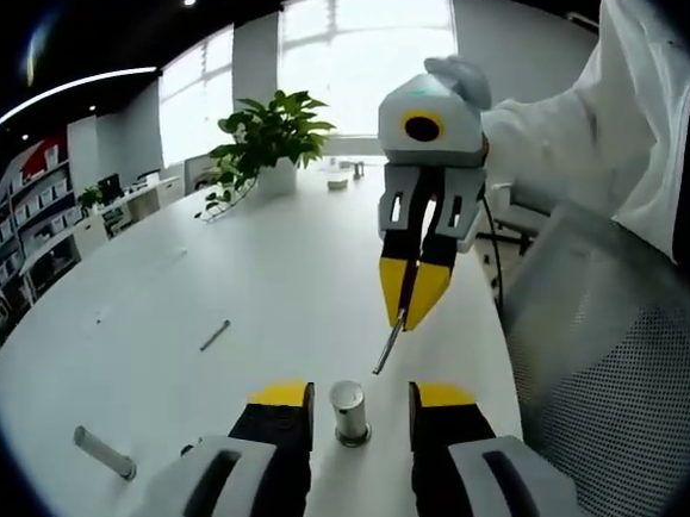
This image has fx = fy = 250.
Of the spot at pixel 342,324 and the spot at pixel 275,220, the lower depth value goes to the spot at pixel 342,324.
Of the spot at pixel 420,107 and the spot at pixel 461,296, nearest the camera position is the spot at pixel 420,107.
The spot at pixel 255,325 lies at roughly 27.1 cm from the camera.
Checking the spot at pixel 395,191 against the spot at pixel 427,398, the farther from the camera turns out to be the spot at pixel 395,191.
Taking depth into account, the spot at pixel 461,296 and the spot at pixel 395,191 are 18.5 cm apart.
